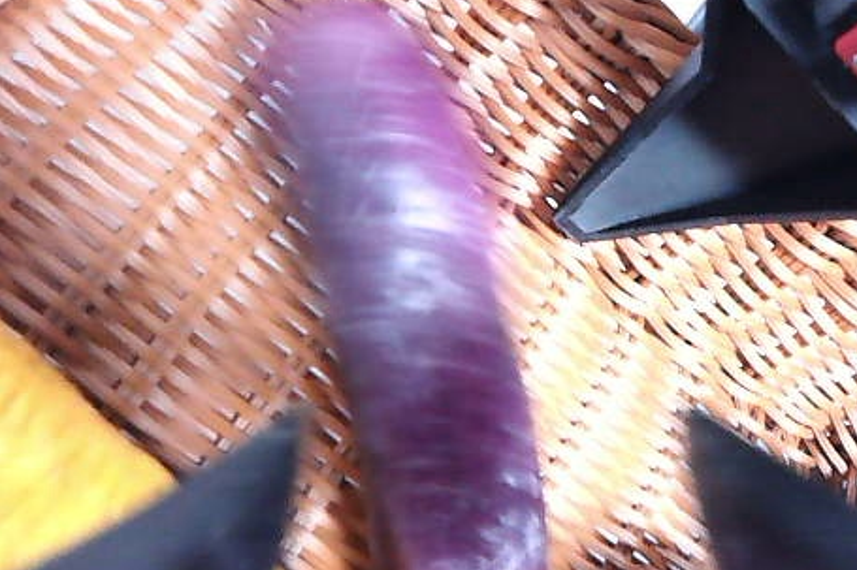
Input: If a gripper meant to grasp the leftmost of the yellow vegetable seen at x=4, y=469 or the purple vegetable seen at x=387, y=158 in the image slipped onto the other one, which did it end up grasping?
Output: The purple vegetable
Input: Pulling a string tight with the yellow vegetable seen at x=4, y=469 as the anchor and the purple vegetable seen at x=387, y=158 as the far end, which way does it stretch in the image, right or left?
Output: Right
